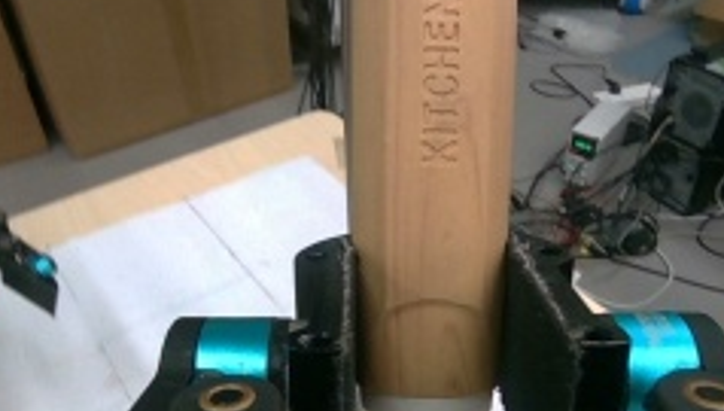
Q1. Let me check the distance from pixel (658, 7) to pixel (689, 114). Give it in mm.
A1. 1382mm

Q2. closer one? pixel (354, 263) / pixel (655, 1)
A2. pixel (354, 263)

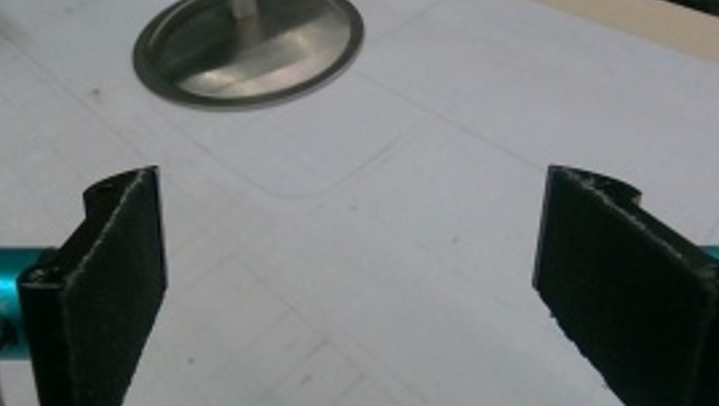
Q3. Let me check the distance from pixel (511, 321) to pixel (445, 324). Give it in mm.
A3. 25mm

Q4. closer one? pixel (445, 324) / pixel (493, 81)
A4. pixel (445, 324)

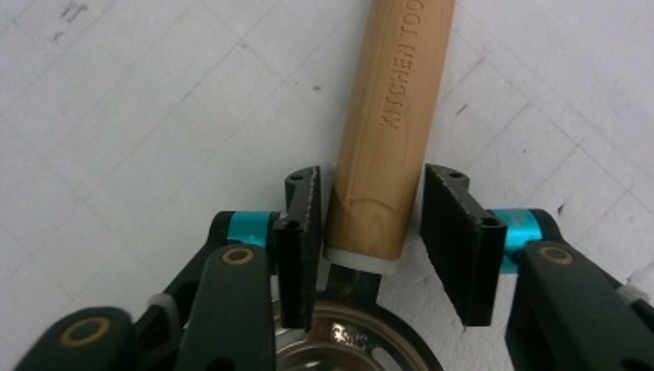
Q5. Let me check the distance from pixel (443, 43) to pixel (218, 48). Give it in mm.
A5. 67mm

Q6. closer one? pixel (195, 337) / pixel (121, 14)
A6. pixel (195, 337)

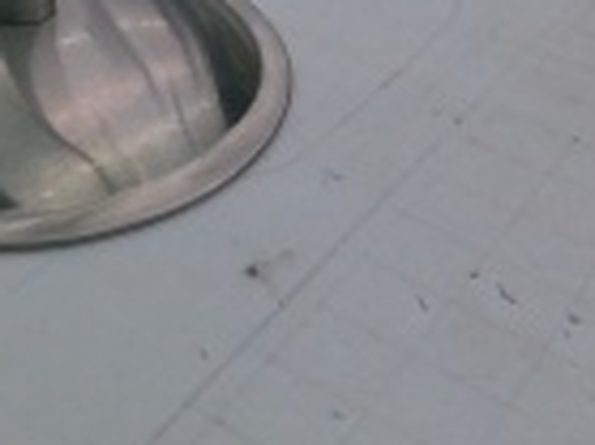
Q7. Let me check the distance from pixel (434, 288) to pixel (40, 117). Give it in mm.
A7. 113mm

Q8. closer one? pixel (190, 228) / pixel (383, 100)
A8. pixel (190, 228)

